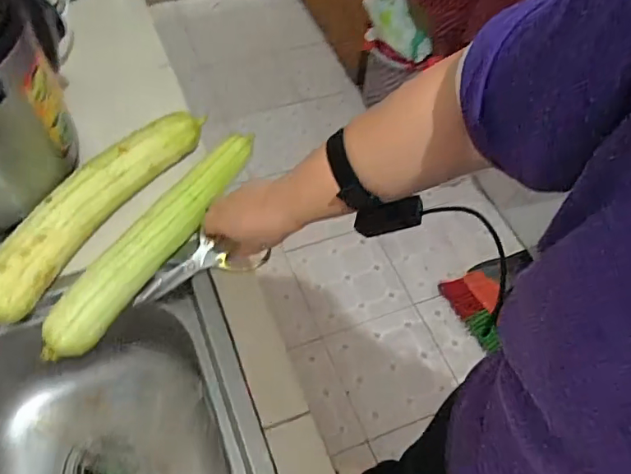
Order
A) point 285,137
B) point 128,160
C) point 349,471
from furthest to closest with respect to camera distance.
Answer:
1. point 285,137
2. point 349,471
3. point 128,160

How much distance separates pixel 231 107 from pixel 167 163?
1086 millimetres

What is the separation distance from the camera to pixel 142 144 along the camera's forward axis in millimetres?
638

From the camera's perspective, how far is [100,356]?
2.160 feet

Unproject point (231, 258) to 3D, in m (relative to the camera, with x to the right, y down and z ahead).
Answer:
(-0.105, 0.027, 0.614)

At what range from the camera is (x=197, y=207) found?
1.978 feet

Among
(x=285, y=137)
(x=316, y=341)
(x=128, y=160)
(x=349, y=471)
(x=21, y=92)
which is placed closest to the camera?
(x=21, y=92)

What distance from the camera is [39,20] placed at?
0.54 meters

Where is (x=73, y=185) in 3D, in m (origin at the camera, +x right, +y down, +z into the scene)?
(-0.289, -0.061, 0.581)

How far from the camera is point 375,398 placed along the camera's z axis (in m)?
1.28

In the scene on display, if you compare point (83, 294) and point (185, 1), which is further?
point (185, 1)

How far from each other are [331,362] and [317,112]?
0.90 meters

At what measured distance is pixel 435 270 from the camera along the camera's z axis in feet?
4.83

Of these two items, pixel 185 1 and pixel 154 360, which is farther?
pixel 185 1

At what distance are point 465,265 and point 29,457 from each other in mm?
1207

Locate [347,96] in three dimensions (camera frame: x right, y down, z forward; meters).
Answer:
(0.111, -0.485, 1.751)

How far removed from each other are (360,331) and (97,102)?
870 millimetres

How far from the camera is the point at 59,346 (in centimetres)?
52.6

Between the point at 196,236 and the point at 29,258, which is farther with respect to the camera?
the point at 196,236

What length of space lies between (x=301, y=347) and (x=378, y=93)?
2.743 ft

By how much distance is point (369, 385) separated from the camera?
130.4 cm

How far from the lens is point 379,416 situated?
1255mm

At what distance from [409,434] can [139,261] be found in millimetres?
936
